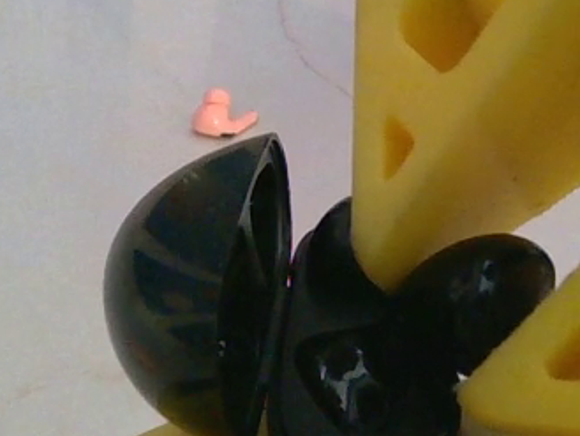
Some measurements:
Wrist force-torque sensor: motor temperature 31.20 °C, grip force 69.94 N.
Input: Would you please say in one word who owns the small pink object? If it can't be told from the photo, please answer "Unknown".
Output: Unknown
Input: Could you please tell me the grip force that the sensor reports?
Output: The reported grip force is 69.94 N.
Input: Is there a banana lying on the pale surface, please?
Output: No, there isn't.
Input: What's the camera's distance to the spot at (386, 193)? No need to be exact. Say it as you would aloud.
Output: Three inches
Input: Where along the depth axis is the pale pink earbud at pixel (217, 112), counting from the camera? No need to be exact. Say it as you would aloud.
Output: Twelve inches
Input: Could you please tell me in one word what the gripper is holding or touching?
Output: Case
